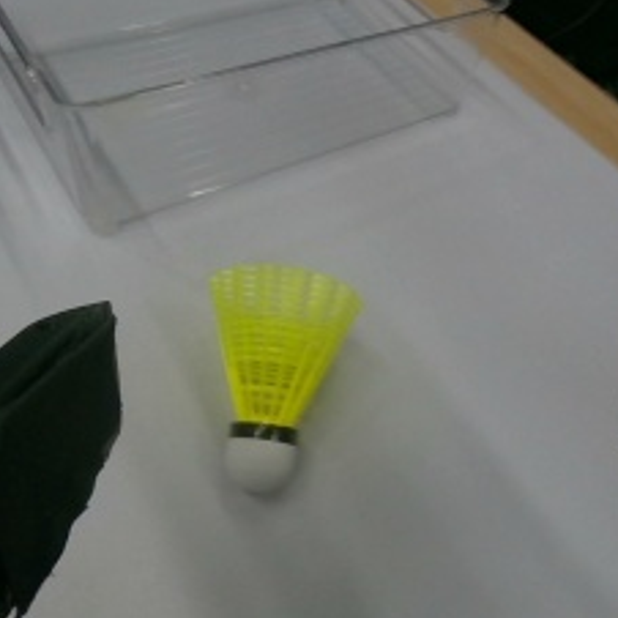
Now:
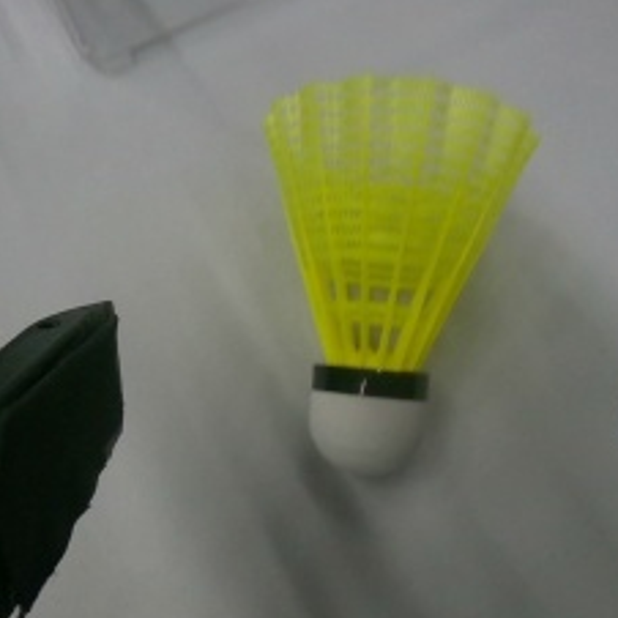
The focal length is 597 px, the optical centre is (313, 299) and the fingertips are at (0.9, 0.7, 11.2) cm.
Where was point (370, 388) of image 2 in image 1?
[264, 434]
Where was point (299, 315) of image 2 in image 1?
[220, 397]
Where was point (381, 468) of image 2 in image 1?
[272, 485]
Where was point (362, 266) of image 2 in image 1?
[262, 365]
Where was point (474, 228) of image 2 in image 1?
[324, 348]
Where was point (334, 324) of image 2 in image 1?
[244, 397]
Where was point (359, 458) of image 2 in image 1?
[257, 477]
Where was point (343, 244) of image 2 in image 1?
[251, 352]
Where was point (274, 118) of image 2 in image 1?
[217, 280]
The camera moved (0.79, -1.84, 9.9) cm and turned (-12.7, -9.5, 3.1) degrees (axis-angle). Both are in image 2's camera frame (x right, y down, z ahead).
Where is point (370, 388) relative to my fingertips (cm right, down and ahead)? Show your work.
In image 1: (264, 434)
Lens distortion: small
Corrected for the turn = (264, 434) rotated by (12.7, 9.5, -3.1) degrees = (367, 299)
Parallax in y = 299 - 388 = -89 px
Pixels from centre = 299 - 299 = 0 px
Depth = (focal length * move down - pixels from centre * move ahead) / parallax = (597 * (-1.84) - 0 * 9.9) / (-89) = (-1098.48 - 0) / (-89) = -1098.48 / (-89) = 12.3 cm
Right of the camera = (x - centre x) * depth / focal length = (370 - 313) * 12.3 / 597 = 1.2 cm
Down from the camera = (y - centre y) * depth / focal length = (388 - 299) * 12.3 / 597 = 1.8 cm
Offset = (right, down, depth) - fingertips = (1.2, 1.8, 12.3) - (0.9, 0.7, 11.2) = (0.3, 1.1, 1.1) cm
Would closing now pinch that exact spot? maybe
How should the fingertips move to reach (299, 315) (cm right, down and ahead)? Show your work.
In image 1: (220, 397)
Lens distortion: small
Corrected for the turn = (220, 397) rotated by (12.7, 9.5, -3.1) degrees = (322, 265)
Parallax in y = 265 - 315 = -50 px
Pixels from centre = 265 - 299 = -34 px
Depth = (focal length * move down - pixels from centre * move ahead) / parallax = (597 * (-1.84) - (-34) * 9.9) / (-50) = (-1098.48 - (-336.6)) / (-50) = -761.88 / (-50) = 15.2 cm
Right of the camera = (x - centre x) * depth / focal length = (299 - 313) * 15.2 / 597 = -0.4 cm
Down from the camera = (y - centre y) * depth / focal length = (315 - 299) * 15.2 / 597 = 0.4 cm
Offset = (right, down, depth) - fingertips = (-0.4, 0.4, 15.2) - (0.9, 0.7, 11.2) = (-1.3, -0.3, 4.0) cm
Would closing now pinch that exact spot? no
